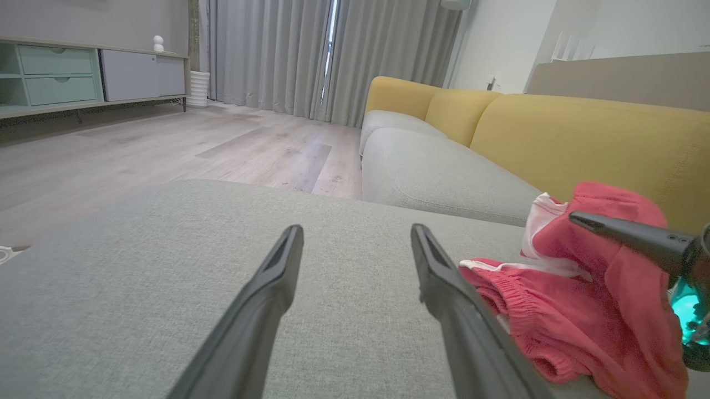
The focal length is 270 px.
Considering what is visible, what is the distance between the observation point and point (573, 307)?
0.206 metres

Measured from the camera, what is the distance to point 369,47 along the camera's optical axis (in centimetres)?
324.8

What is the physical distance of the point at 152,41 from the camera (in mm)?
2357

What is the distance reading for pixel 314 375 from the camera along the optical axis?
17.9cm

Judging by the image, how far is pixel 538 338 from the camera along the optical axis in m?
0.203

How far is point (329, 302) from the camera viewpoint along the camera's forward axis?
23.5 cm

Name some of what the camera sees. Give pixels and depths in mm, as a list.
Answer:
- garment (554, 311): 200 mm

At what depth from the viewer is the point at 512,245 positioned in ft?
1.270

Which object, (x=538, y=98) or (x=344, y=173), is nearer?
(x=538, y=98)

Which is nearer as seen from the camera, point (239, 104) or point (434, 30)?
point (434, 30)

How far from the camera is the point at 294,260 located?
9.0 cm

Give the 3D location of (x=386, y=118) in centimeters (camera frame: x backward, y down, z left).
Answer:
(-203.2, -70.0, -23.7)

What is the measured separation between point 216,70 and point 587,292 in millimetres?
4107

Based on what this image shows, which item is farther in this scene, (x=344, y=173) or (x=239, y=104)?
(x=239, y=104)

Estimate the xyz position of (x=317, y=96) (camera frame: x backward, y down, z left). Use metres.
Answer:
(-3.494, -1.485, 0.486)

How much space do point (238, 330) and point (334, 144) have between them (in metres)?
2.506

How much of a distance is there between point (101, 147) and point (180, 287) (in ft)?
5.742

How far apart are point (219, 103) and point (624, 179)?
3.801 metres
